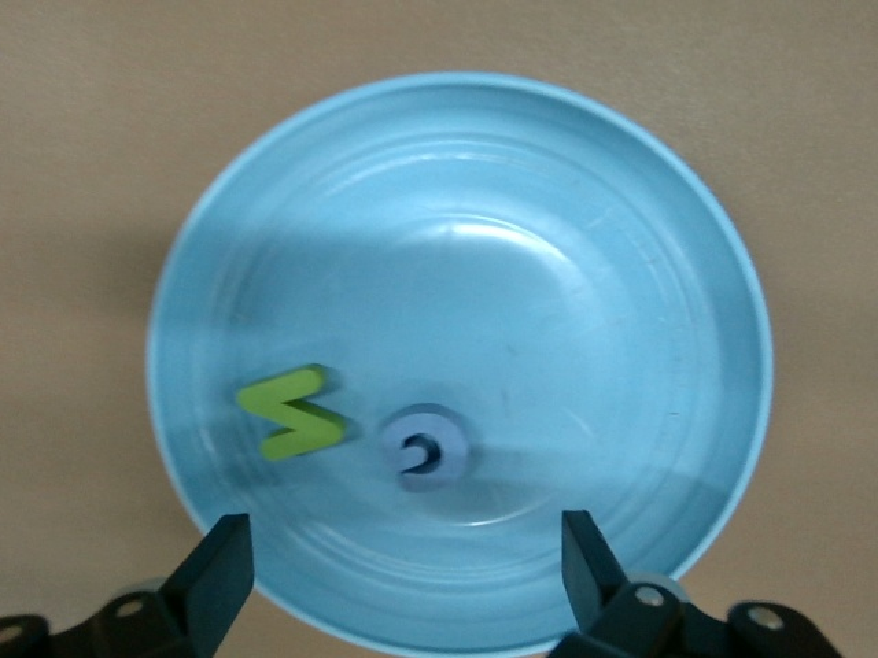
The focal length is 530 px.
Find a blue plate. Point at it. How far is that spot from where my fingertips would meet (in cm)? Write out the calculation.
Where the fingertips would meet: at (407, 524), depth ≈ 16.4 cm
Blue plate: at (486, 250), depth ≈ 17.8 cm
Ahead = object depth - fingertip depth = 17.8 - 16.4 = 1.4 cm
Right of the fingertips ≈ 2.6 cm
Down from the fingertips ≈ -8.7 cm
Total distance = √(ahead² + right² + down²) = √(1.4² + 2.6² + (-8.7)²) = 9.2 cm
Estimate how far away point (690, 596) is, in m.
0.21
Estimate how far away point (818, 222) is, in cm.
17.5
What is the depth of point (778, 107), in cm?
16.8
